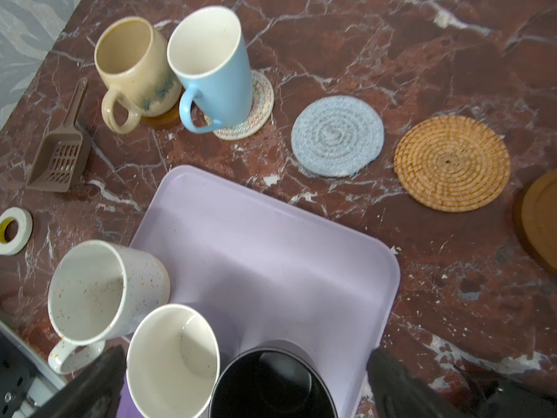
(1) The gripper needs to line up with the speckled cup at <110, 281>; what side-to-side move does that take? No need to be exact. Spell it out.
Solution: left one hundred sixty-five millimetres
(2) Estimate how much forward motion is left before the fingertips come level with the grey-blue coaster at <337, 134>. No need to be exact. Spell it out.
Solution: two hundred fifty-four millimetres
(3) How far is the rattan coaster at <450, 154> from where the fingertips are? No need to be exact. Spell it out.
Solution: three hundred thirteen millimetres
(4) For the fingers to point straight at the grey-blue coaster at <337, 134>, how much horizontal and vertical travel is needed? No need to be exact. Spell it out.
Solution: right one hundred twenty-two millimetres; up thirty-seven millimetres
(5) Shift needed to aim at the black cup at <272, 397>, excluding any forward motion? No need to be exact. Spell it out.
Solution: right thirty-three millimetres; down one hundred seventy-seven millimetres
